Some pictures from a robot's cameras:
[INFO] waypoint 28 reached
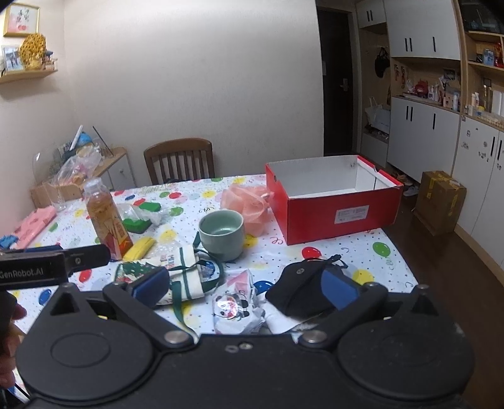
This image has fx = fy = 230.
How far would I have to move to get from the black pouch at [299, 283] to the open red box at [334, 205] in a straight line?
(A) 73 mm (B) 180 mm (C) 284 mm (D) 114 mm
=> (B) 180 mm
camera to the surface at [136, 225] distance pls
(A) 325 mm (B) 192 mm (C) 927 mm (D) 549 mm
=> (D) 549 mm
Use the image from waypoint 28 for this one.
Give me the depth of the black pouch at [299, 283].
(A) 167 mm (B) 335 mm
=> (B) 335 mm
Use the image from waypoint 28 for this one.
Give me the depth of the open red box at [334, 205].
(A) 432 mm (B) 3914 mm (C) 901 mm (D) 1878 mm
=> (A) 432 mm
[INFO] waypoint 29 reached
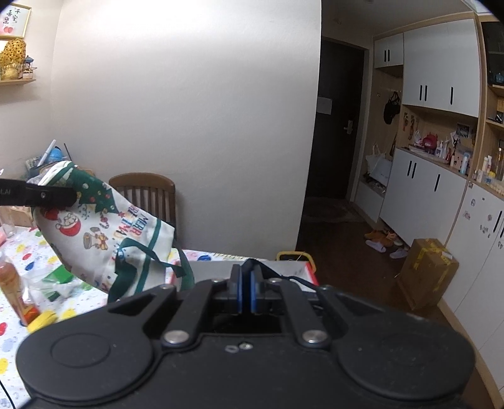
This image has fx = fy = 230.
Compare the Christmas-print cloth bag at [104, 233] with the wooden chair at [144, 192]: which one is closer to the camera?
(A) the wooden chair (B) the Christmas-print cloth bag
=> (B) the Christmas-print cloth bag
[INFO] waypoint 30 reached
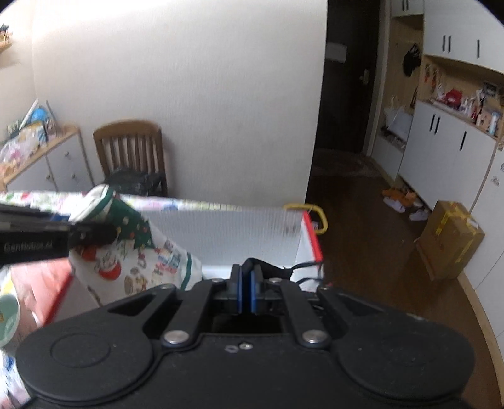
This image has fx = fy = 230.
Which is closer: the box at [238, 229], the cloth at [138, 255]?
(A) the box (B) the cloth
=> (B) the cloth
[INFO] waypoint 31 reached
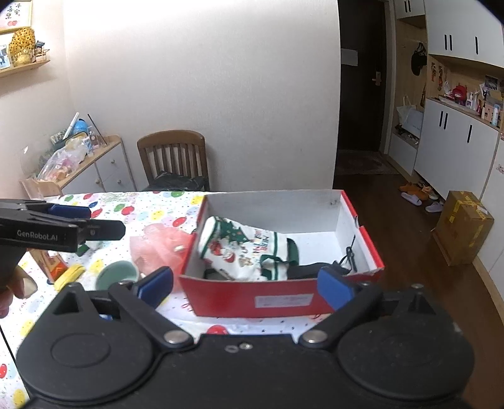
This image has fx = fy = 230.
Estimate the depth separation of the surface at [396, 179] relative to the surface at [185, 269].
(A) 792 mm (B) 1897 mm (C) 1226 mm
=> (B) 1897 mm
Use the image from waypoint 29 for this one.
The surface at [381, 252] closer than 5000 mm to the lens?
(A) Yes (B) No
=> (A) Yes
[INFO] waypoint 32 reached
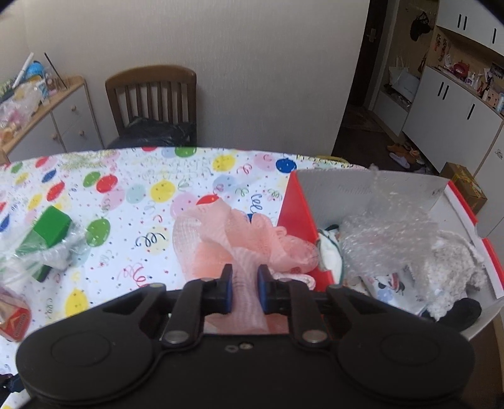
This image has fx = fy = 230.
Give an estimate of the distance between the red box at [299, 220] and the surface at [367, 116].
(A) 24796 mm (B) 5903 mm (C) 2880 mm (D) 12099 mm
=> (C) 2880 mm
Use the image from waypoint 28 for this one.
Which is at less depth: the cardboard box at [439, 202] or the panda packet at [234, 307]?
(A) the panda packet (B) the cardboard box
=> (A) the panda packet
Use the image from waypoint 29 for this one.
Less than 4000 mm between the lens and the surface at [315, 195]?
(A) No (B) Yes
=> (B) Yes
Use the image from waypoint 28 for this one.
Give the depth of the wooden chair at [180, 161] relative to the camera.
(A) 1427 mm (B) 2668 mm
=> (A) 1427 mm
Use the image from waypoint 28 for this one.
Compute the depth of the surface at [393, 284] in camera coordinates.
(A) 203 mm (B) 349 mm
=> (B) 349 mm
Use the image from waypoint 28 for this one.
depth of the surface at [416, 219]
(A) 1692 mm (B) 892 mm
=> (A) 1692 mm
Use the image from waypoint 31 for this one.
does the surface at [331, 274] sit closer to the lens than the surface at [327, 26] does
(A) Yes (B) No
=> (A) Yes
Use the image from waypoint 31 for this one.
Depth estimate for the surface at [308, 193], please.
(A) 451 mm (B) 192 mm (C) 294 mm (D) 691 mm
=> (A) 451 mm
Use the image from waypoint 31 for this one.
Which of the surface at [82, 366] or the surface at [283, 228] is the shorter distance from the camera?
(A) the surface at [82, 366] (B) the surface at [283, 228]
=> (A) the surface at [82, 366]
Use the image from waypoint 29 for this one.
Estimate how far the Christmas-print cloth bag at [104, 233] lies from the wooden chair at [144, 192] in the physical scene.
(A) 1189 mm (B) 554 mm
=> (A) 1189 mm
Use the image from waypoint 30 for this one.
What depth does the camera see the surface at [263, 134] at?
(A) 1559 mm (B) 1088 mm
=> (B) 1088 mm
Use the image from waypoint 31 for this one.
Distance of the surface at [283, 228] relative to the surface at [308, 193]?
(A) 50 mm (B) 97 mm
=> (B) 97 mm
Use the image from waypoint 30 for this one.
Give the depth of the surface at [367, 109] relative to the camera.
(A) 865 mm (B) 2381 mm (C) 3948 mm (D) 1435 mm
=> (B) 2381 mm
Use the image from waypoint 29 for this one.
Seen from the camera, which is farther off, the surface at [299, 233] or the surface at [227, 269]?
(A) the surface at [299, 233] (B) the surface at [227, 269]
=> (A) the surface at [299, 233]
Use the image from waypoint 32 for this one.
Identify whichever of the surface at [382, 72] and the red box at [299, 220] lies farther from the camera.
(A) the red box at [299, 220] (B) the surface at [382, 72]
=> (B) the surface at [382, 72]
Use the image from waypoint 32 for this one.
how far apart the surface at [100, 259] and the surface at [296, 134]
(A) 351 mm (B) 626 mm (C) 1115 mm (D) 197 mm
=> (C) 1115 mm
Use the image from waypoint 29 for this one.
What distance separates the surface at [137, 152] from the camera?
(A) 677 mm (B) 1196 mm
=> (B) 1196 mm
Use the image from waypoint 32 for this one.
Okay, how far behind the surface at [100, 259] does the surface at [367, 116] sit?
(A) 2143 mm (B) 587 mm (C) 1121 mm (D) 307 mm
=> (A) 2143 mm
